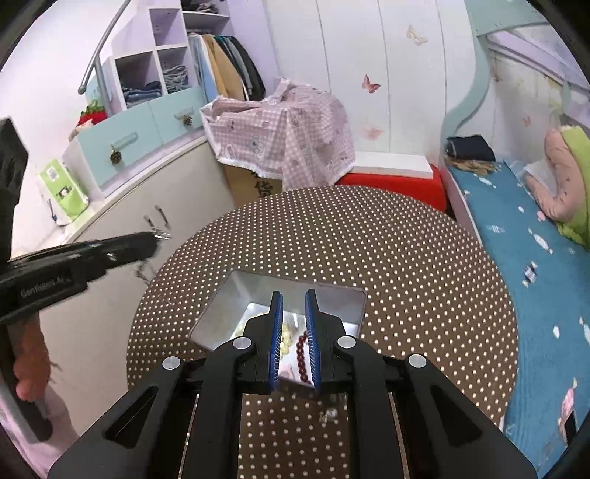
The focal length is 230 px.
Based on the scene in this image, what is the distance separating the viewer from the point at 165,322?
0.28 m

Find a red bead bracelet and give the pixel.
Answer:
(300, 349)

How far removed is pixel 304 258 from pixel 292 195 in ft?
0.65

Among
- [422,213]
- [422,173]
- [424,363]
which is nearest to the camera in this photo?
[424,363]

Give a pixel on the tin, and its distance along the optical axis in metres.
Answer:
(236,284), 0.250 metres

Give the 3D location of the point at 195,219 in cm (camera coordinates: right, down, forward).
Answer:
(-46.5, -12.6, 104.6)

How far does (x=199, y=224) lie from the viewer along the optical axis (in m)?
1.07

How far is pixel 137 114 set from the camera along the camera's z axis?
70.3cm

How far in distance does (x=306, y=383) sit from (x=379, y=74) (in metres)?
1.63

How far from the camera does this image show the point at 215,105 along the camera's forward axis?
0.94m

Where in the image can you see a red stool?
(398, 184)

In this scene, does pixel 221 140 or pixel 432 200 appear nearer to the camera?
pixel 221 140

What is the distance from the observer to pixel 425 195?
1.19 m

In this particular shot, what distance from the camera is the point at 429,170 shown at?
1158mm

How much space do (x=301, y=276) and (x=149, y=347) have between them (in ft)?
0.79

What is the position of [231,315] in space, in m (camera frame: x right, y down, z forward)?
(-0.069, 0.082, 0.248)

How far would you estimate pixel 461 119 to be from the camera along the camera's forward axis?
102.2cm

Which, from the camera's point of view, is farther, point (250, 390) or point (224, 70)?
point (224, 70)

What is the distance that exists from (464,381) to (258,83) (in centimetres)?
169.5

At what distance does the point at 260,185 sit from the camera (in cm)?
114.4
